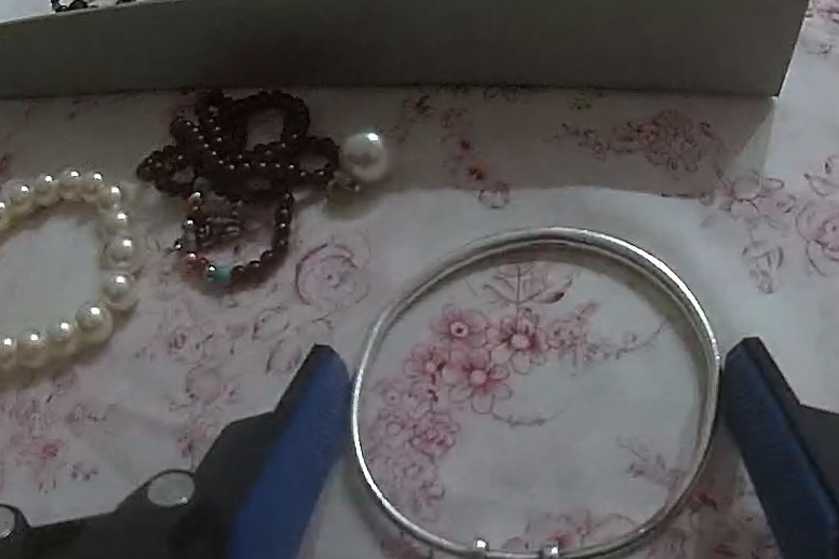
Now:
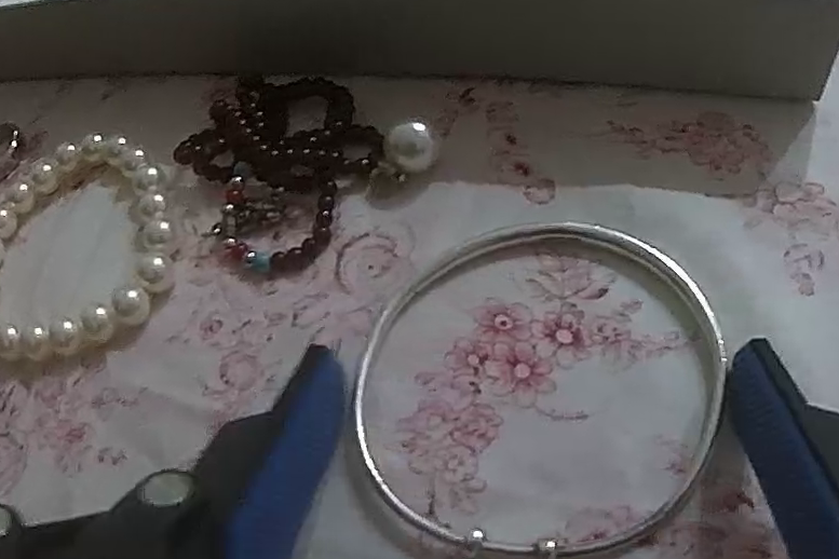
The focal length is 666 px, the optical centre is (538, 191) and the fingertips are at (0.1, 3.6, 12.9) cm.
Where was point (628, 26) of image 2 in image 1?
[584, 28]
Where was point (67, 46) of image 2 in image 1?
[35, 66]
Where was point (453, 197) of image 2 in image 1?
[409, 205]
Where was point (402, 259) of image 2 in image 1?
[359, 269]
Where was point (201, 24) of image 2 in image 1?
[164, 40]
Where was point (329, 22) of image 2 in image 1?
[289, 34]
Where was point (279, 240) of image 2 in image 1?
[239, 253]
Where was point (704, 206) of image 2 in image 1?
[660, 206]
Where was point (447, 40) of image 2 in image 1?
[404, 49]
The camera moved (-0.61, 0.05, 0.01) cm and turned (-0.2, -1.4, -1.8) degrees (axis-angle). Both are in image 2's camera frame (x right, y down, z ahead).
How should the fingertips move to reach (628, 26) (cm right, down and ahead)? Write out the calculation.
In image 1: (584, 28)
Lens distortion: too large to triangulate
Estimated depth ≈ 15.0 cm
Right of the camera = (x - centre x) · depth / focal length = (628 - 538) · 15.0 / 666 = 2.0 cm
Down from the camera = (y - centre y) · depth / focal length = (26 - 191) · 15.0 / 666 = -3.7 cm
Offset = (right, down, depth) - fingertips = (2.0, -3.7, 15.0) - (0.1, 3.6, 12.9) = (1.9, -7.3, 2.1) cm
Is that point where the fingertips would close? no
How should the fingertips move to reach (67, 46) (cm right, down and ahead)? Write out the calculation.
In image 1: (35, 66)
Lens distortion: too large to triangulate
Estimated depth ≈ 16.6 cm
Right of the camera ≈ -14.7 cm
Down from the camera ≈ -4.5 cm
Offset = (right, down, depth) - fingertips = (-14.7, -4.5, 16.6) - (0.1, 3.6, 12.9) = (-14.8, -8.1, 3.7) cm
Is that point where the fingertips would close? no
